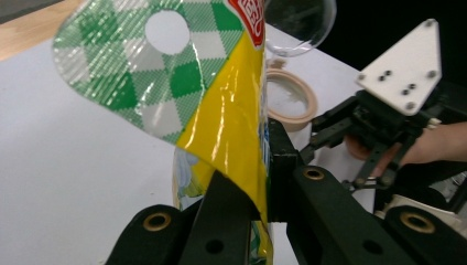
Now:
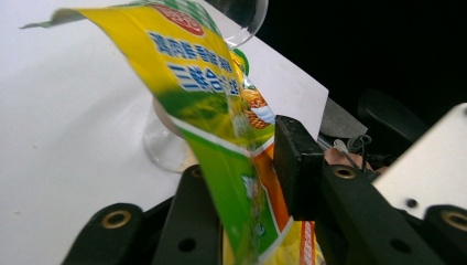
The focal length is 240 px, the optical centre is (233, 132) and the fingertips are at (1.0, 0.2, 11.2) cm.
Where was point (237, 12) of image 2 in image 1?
[303, 32]
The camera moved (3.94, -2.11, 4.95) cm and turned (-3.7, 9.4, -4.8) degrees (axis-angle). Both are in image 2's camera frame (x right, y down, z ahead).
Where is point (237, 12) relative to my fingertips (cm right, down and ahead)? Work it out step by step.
Match in image 1: (303, 32)
Lens distortion: small
Without the rotation = (303, 32) rotated by (3.7, -9.4, 4.8) degrees = (272, 22)
Disparity in x = 272 - 237 = 35 px
Pixels from centre = 272 - 233 = 39 px
Depth = (focal length * move right - pixels from centre * move ahead) / disparity = (240 * 3.94 - 39 * 4.95) / 35 = (945.6 - 193.05) / 35 = 752.55 / 35 = 21.5 cm
Right of the camera = (x - centre x) * depth / focal length = (237 - 233) * 21.5 / 240 = 0.4 cm
Down from the camera = (y - centre y) * depth / focal length = (12 - 132) * 21.5 / 240 = -10.8 cm
Offset = (right, down, depth) - fingertips = (0.4, -10.8, 21.5) - (1.0, 0.2, 11.2) = (-0.6, -11.0, 10.3) cm
Between the fingers? no
